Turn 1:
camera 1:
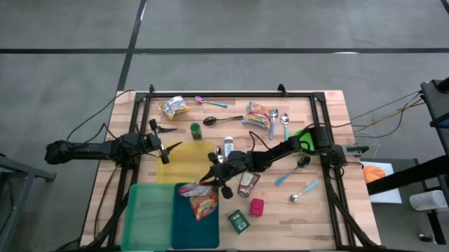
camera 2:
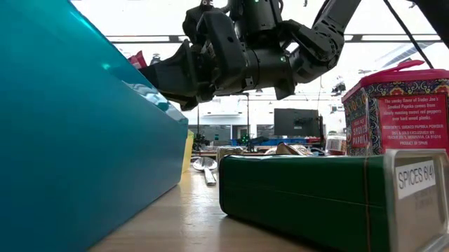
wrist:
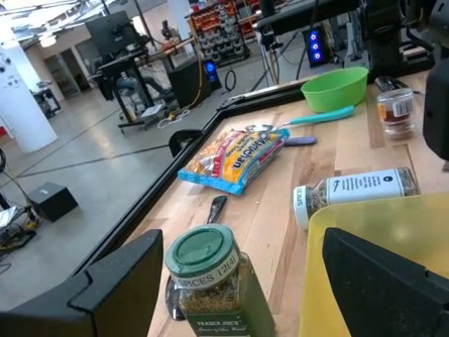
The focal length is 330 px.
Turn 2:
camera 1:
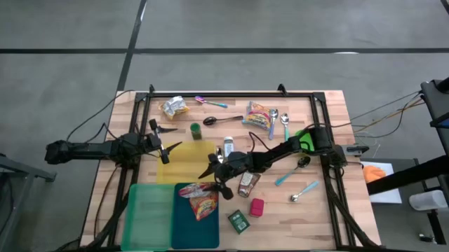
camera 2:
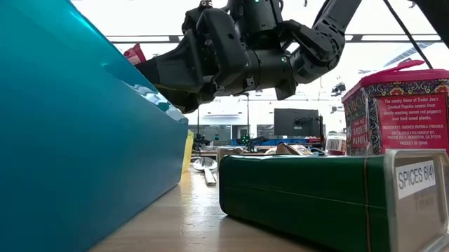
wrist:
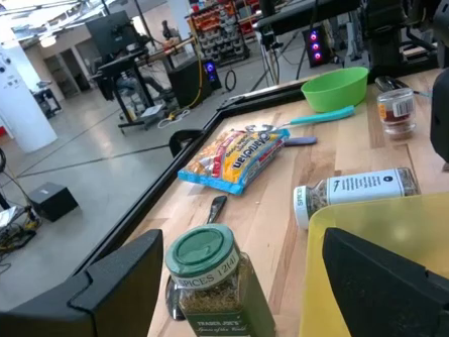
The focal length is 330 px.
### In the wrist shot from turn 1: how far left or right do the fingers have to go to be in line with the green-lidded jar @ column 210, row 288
left by 12 millimetres

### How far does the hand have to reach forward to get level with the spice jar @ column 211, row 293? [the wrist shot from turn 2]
approximately 69 millimetres

